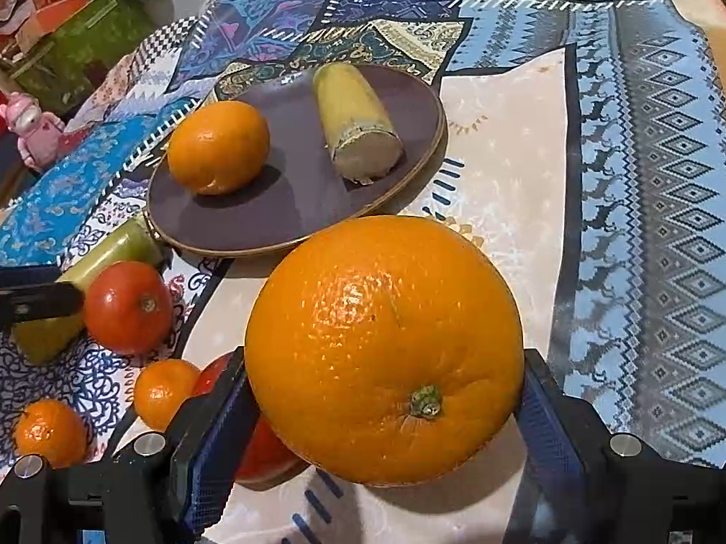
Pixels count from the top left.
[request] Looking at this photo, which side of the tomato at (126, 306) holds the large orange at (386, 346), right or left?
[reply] Right
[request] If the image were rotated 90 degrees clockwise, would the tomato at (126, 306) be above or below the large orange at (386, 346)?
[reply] Above
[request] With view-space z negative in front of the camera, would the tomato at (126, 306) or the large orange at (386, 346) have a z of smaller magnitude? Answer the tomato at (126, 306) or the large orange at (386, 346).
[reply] The large orange
